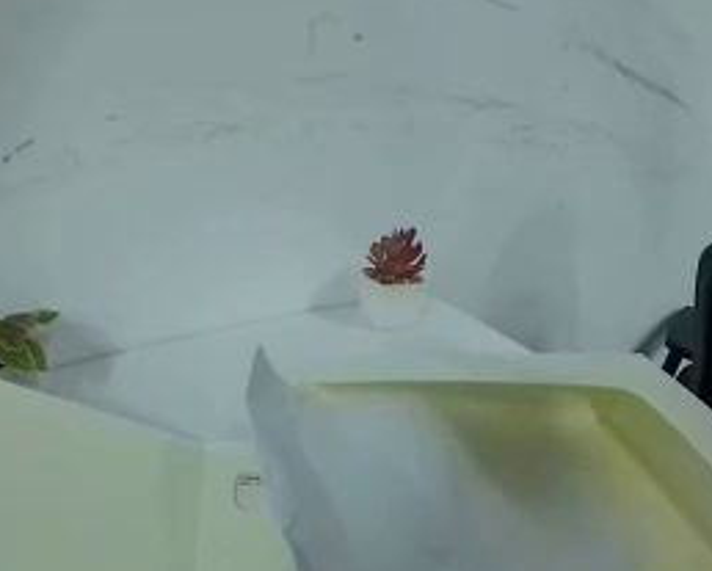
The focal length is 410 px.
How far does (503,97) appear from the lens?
0.467 m

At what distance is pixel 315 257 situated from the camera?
0.407 meters

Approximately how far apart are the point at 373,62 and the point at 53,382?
383 mm

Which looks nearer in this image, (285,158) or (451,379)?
(451,379)

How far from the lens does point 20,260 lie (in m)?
0.263

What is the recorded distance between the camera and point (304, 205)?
0.385 m

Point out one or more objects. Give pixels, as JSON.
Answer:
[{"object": "sheet", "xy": [478, 550]}]

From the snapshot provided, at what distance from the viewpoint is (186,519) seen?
167 mm

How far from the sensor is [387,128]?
15.98 inches

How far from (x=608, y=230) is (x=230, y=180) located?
593 mm

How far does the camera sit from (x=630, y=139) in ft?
2.037

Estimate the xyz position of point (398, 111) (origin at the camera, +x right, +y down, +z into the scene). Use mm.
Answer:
(41, -163, 406)

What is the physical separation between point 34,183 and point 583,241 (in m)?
0.678

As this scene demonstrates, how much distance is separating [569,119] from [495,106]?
0.462 ft

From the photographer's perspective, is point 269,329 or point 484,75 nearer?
point 269,329

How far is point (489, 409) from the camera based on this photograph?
0.675 ft

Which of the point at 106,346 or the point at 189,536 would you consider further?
the point at 106,346

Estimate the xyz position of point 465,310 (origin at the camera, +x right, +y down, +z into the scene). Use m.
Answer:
(0.140, 0.029, 0.547)
